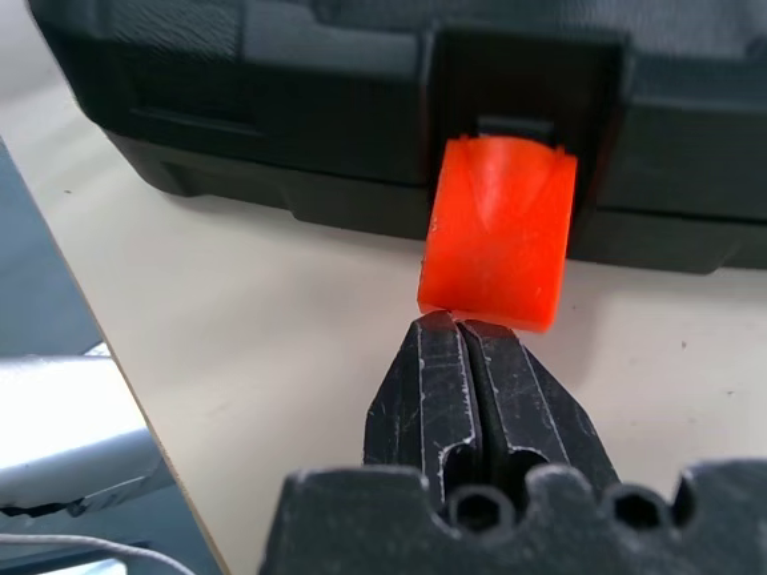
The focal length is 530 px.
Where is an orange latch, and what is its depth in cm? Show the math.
Pixel: (498, 233)
Edge pixels: (431, 209), (569, 232)
Size in the image = √((569 − 431)² + (232 − 209)²) = 140 px
Real size ≈ 2.8 cm
Distance = focal length × real size / size in the image = 530 × 2.8 / 140 = 10.6 cm
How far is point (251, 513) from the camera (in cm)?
12.4
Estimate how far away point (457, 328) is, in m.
0.089
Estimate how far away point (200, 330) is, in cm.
14.9
